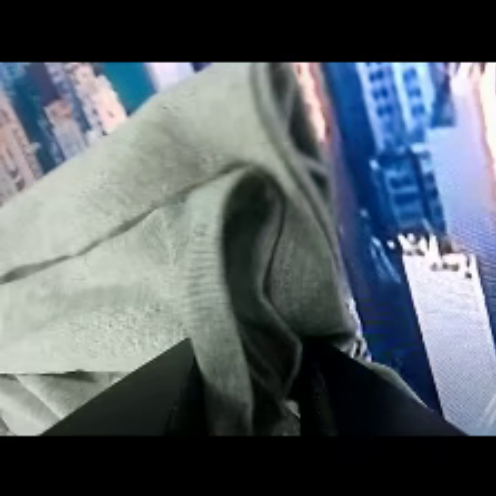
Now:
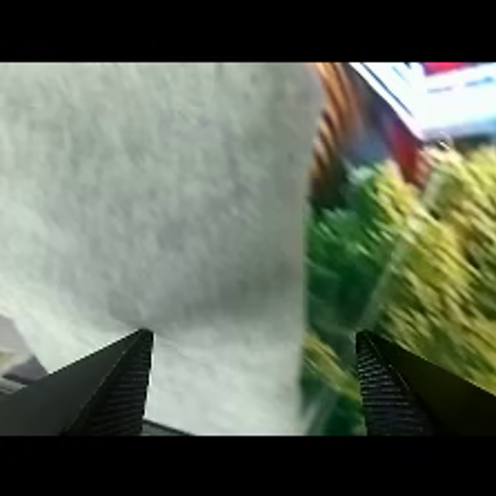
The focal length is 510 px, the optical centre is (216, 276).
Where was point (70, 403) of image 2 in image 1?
on the gripper
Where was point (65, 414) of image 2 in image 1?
on the gripper
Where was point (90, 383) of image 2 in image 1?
on the gripper
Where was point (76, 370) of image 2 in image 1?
on the gripper
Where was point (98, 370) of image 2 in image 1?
on the gripper
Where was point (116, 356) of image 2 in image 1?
on the gripper
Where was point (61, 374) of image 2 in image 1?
on the gripper
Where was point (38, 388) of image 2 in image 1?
on the gripper
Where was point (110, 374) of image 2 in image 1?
on the gripper
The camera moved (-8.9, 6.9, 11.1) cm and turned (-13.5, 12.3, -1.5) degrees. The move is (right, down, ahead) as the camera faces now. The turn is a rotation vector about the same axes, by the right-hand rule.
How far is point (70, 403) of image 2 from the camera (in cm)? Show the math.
Same point in image 1: it moves with the camera, so can't triangulate
Depth by eye ≈ 12.0 cm
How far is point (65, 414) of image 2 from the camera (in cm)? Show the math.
Same point in image 1: it moves with the camera, so can't triangulate
Depth by eye ≈ 11.8 cm
